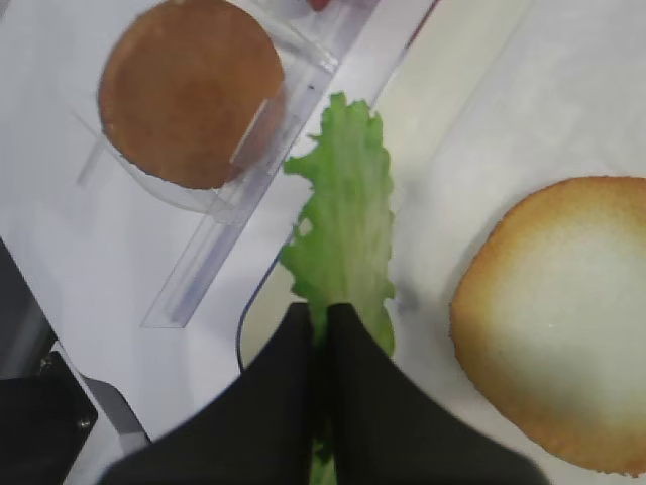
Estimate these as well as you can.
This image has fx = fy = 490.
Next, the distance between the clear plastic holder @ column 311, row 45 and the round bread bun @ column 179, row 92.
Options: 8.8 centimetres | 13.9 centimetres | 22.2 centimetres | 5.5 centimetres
8.8 centimetres

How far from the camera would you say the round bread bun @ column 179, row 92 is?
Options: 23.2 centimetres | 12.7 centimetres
23.2 centimetres

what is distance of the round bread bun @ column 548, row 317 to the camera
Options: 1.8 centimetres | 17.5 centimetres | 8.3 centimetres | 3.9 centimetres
17.5 centimetres

